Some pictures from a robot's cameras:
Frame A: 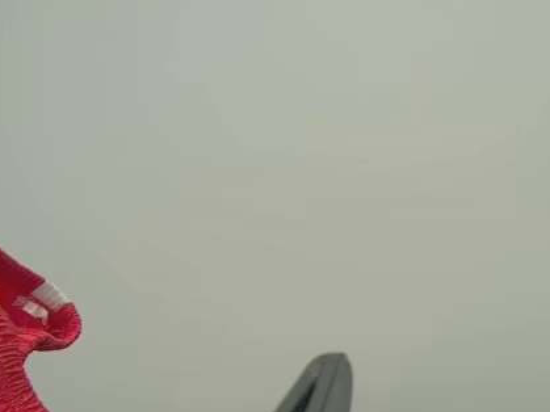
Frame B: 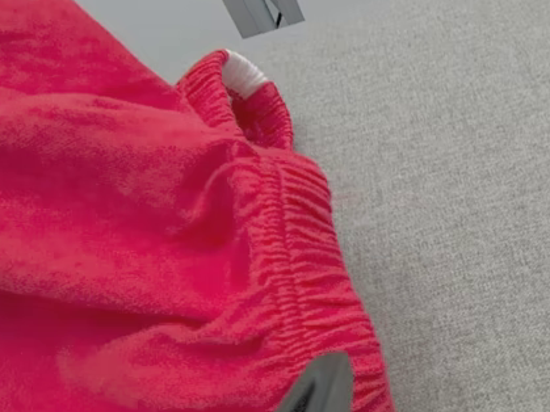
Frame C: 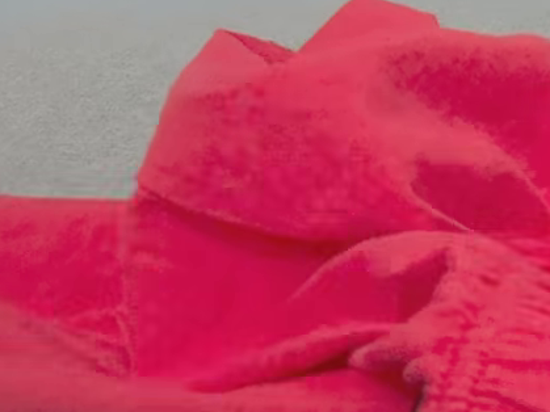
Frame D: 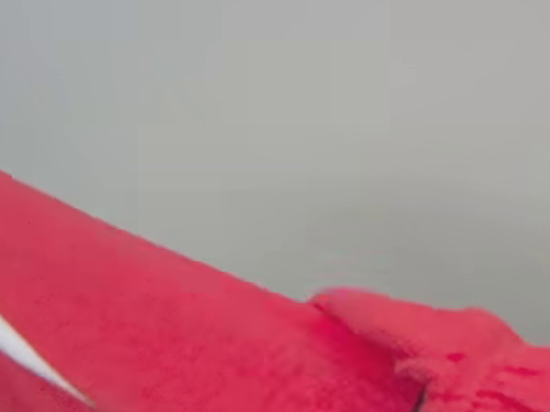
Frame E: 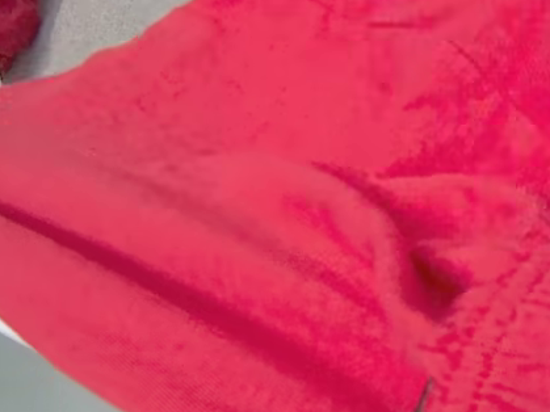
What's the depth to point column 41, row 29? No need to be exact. 49 cm
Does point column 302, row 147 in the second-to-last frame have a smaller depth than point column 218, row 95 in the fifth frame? No
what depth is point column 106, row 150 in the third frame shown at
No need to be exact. 36 cm
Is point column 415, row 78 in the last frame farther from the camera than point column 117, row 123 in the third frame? No
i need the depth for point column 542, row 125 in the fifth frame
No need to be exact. 14 cm
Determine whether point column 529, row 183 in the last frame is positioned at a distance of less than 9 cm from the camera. No
